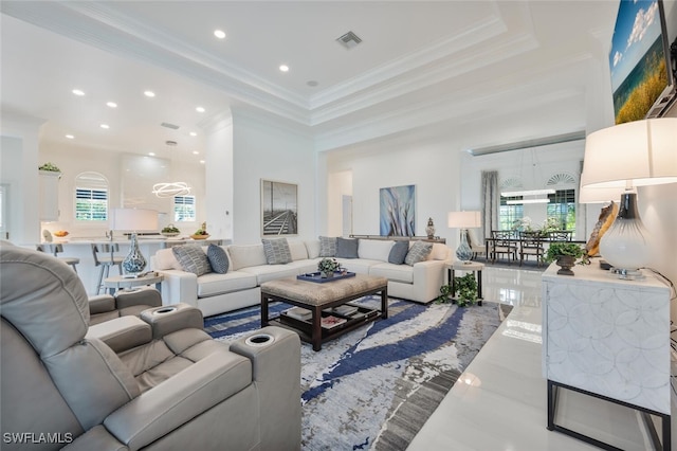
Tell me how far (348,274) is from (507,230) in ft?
26.7

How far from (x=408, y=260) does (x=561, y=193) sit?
7282 mm

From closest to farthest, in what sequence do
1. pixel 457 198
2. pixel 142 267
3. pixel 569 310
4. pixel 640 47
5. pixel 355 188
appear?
pixel 569 310, pixel 640 47, pixel 142 267, pixel 457 198, pixel 355 188

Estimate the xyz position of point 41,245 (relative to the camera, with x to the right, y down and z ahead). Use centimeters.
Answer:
(-469, 31, 455)

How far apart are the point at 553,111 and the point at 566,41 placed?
1777mm

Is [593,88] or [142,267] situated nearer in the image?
[142,267]

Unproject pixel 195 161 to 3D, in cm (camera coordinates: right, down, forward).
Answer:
(-458, -204, 920)

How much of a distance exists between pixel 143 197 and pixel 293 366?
8.81 metres

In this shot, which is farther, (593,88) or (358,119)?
(358,119)

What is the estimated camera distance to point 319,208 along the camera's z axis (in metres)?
6.94

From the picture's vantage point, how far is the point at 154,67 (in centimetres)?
381

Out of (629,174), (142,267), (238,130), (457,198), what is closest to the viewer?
(629,174)

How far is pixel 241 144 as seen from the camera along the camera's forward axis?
5422 millimetres

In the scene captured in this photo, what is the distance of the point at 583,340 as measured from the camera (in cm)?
149

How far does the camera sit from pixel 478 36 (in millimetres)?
3598

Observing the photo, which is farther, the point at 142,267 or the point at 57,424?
the point at 142,267

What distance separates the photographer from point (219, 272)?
3727mm

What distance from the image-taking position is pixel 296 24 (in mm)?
3430

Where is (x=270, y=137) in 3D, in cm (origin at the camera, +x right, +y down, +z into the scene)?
(-140, -181, 591)

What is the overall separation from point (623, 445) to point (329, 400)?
5.03 ft

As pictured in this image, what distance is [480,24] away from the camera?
3475 mm

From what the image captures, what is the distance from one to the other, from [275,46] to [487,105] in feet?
10.9

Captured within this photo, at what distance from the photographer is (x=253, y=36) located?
365cm
